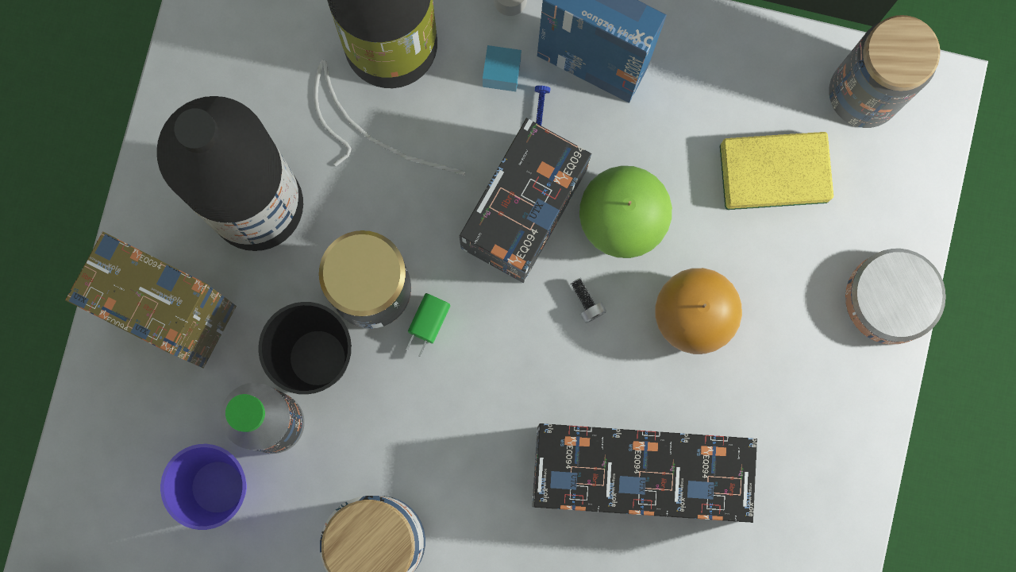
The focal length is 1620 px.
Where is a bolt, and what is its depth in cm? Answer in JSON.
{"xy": [540, 102], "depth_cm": 150.6}
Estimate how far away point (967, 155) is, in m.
1.514
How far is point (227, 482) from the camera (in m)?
1.465
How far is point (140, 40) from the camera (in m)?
2.259
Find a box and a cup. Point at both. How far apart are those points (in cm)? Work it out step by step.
Box: pixel (601, 40), depth ≈ 137.6 cm
Cup: pixel (305, 348), depth ≈ 148.1 cm
Difference across the image ≈ 37.4 cm
Depth difference = 148.1 - 137.6 = 10.5 cm
Total distance = sqrt(difference across the image^2 + depth difference^2) = sqrt(37.4^2 + 10.5^2) = 38.8 cm
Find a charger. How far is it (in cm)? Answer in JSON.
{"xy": [428, 319], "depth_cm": 146.5}
